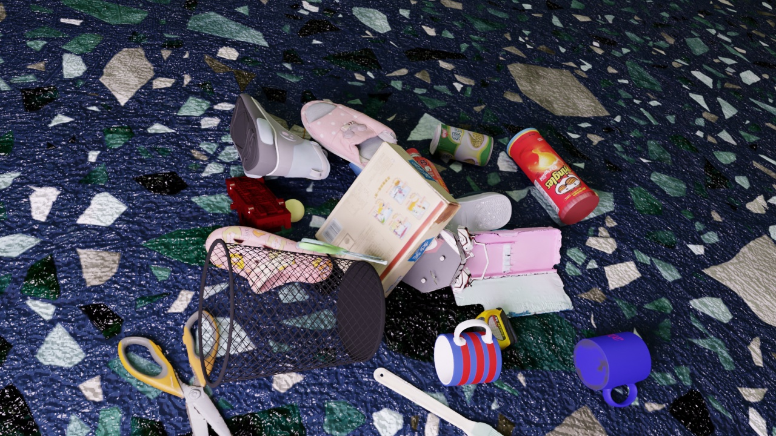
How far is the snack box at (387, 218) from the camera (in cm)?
88.6
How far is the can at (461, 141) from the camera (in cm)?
118.0
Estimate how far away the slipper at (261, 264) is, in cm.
84.8
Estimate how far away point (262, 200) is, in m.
0.900
